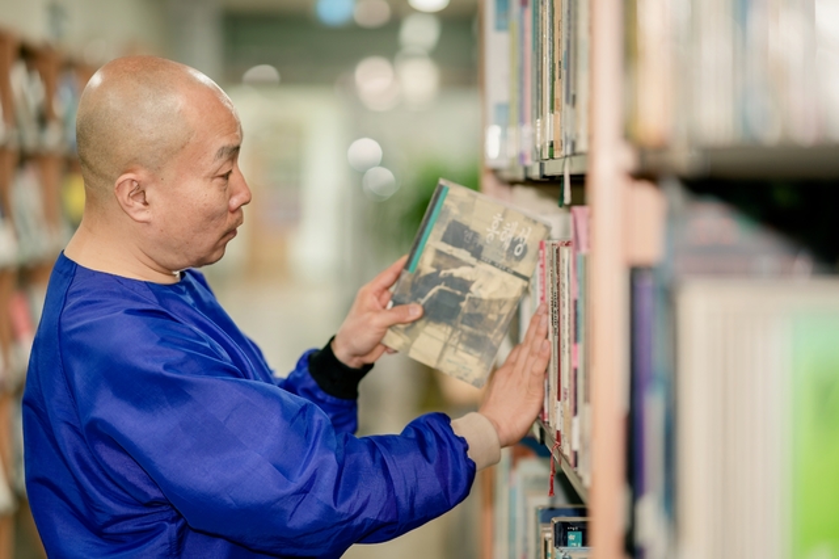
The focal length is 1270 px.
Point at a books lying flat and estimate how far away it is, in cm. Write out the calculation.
Position in the image: (464, 280)
Edges: (438, 369), (490, 198)
Size in the image = √((490 - 438)² + (369 - 198)²) = 179 px
True size ≈ 20.5 cm
Distance = focal length × true size / size in the image = 1270 × 20.5 / 179 = 145.4 cm
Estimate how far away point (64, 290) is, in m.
1.414
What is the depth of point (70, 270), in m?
1.428
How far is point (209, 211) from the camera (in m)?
1.456
